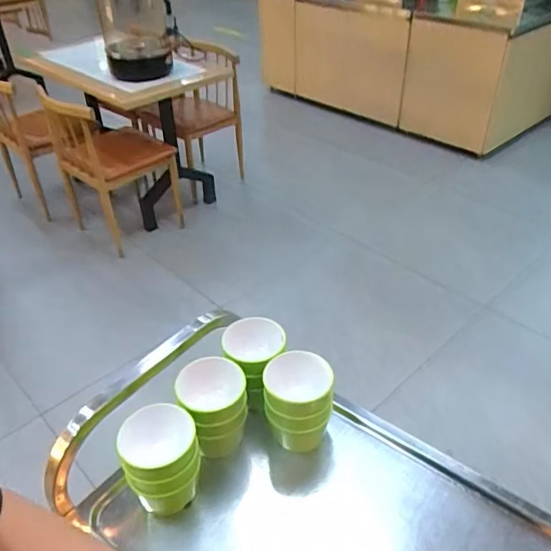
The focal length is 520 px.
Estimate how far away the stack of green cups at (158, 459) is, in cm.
79.5
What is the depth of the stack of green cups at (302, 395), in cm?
86.0
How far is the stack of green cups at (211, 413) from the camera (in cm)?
86.4
